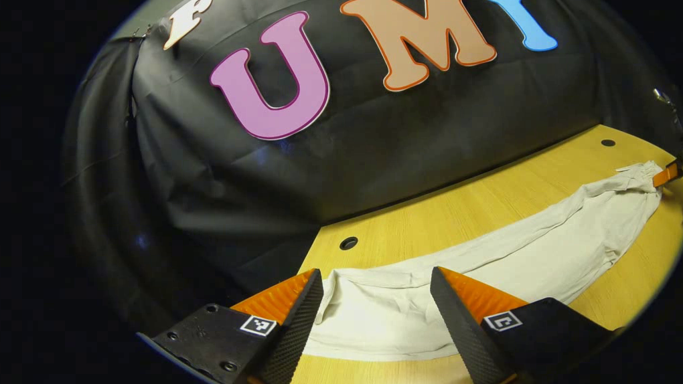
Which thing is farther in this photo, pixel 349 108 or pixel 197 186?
pixel 197 186

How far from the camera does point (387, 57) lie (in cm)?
37.3

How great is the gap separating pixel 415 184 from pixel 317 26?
1.712 ft

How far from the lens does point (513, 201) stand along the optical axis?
35.0 cm

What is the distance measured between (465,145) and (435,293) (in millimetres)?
470

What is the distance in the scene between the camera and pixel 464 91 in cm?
39.5

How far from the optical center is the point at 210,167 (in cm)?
52.6

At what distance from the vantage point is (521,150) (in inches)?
16.81

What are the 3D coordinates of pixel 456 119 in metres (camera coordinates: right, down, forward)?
(0.272, -0.199, 0.433)

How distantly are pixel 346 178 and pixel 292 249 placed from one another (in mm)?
324

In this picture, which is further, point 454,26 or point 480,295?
point 454,26

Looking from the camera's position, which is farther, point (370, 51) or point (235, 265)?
point (235, 265)

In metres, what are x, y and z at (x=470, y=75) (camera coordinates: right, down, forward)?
(0.296, -0.316, 0.370)

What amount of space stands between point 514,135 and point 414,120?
0.29 meters

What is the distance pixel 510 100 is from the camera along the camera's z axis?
14.65 inches

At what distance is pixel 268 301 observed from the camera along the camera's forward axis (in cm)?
10.0

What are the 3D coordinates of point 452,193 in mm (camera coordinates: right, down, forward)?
(288, 8, 507)

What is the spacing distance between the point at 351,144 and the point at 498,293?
45.8cm

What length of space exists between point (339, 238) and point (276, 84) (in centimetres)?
48.1

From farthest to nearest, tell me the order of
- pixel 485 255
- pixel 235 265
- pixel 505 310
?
pixel 235 265
pixel 485 255
pixel 505 310

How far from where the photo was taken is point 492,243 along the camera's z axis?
0.28 metres

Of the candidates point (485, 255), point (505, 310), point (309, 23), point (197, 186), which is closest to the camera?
point (505, 310)

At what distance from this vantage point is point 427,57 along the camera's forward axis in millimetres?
364
